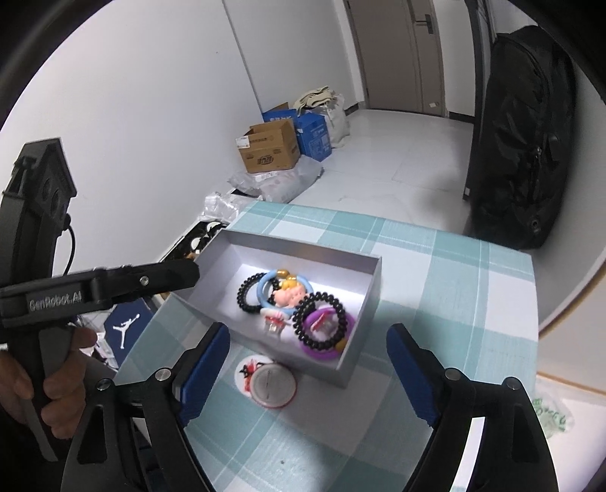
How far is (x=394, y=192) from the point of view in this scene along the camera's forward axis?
100.6cm

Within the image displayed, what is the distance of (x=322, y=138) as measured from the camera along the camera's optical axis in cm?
125.8

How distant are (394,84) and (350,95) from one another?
0.47 meters

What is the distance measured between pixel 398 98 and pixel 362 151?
1.15m

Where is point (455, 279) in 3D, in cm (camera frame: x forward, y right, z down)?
(21.4, 15.5, 1.8)

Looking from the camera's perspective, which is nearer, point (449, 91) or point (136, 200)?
point (136, 200)

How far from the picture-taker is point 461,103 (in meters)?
1.43

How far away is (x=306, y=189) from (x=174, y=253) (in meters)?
0.73

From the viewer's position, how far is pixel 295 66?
1.19 metres

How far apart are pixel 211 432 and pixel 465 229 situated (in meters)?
0.98

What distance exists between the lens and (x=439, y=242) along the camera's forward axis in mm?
251

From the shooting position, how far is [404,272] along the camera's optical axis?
0.779ft

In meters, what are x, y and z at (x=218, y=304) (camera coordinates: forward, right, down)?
(0.261, -0.108, 0.050)

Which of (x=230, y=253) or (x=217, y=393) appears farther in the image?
(x=230, y=253)

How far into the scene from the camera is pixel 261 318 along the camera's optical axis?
23.5cm

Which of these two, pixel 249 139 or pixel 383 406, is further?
pixel 249 139

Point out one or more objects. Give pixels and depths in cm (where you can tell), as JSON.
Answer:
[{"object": "grey box", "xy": [375, 291]}, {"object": "round badge", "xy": [267, 382], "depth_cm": 18.2}]

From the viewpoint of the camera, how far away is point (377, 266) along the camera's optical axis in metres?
0.17
